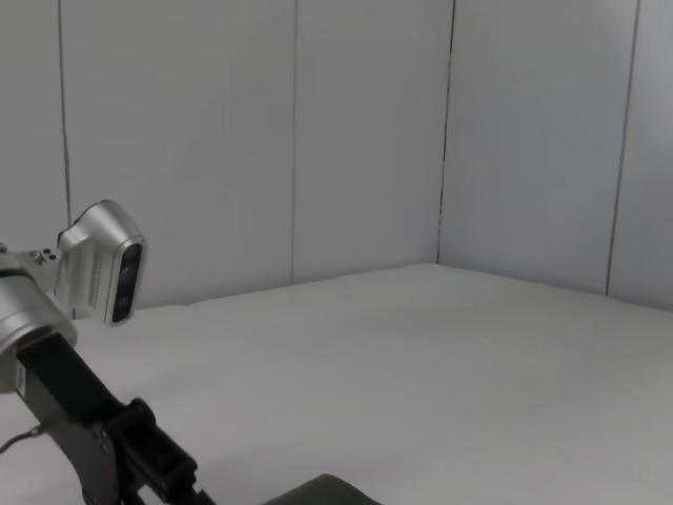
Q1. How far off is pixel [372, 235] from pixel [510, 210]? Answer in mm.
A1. About 266 millimeters, straight-line.

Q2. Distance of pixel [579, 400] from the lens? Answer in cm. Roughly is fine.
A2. About 65 centimeters.

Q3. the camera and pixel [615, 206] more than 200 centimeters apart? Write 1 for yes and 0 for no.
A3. 0

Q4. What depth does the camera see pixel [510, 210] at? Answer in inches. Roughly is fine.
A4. 48 inches or so.

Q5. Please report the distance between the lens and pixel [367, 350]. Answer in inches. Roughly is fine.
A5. Somewhere near 31 inches.

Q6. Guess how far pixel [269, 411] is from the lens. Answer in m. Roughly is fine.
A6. Looks like 0.59 meters.

